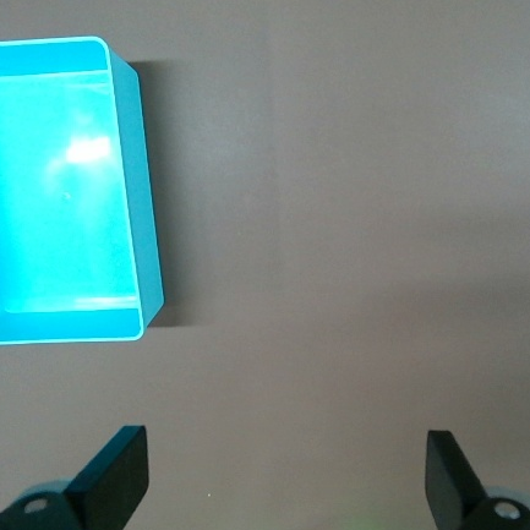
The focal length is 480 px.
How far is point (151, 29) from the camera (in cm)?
56.1
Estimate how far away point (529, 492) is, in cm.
68.8
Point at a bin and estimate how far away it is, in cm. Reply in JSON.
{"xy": [39, 187], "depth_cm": 60.5}
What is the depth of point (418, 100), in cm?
57.4
